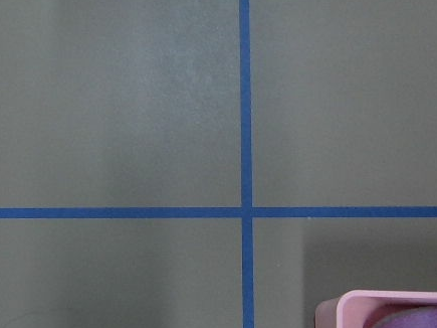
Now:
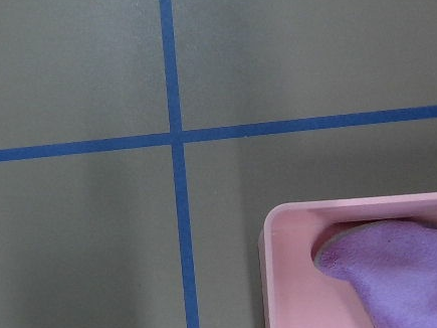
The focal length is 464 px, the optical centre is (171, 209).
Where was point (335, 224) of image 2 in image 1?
[385, 306]
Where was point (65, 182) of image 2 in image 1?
[144, 242]
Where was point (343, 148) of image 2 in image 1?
[396, 236]
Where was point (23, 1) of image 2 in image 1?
[121, 81]
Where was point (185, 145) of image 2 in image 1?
[254, 219]
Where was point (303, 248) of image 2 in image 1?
[358, 324]
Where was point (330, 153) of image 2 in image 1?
[384, 239]
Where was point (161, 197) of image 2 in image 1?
[229, 264]
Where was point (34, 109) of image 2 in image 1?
[122, 174]
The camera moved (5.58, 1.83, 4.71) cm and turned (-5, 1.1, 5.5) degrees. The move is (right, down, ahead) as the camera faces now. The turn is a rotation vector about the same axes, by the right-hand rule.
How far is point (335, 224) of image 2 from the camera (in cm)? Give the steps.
Same point in image 1: (385, 306)
Lens distortion: small
Without the rotation = (385, 306) rotated by (5, -1.1, -5.5) degrees = (378, 244)
Parallax in x = 378 - 335 = 43 px
Pixels from centre = 378 - 171 = 207 px
Depth = (focal length * move right - pixels from centre * move ahead) / parallax = (464 * 5.58 - 207 * 4.71) / 43 = (2589.12 - 974.97) / 43 = 1614.15 / 43 = 37.5 cm
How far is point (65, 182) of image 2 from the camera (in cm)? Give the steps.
Same point in image 1: (144, 242)
Lens distortion: small
Without the rotation = (144, 242) rotated by (5, -1.1, -5.5) degrees = (136, 204)
Parallax in x = 136 - 65 = 71 px
Pixels from centre = 136 - 171 = -35 px
Depth = (focal length * move right - pixels from centre * move ahead) / parallax = (464 * 5.58 - (-35) * 4.71) / 71 = (2589.12 - (-164.85)) / 71 = 2753.97 / 71 = 38.8 cm
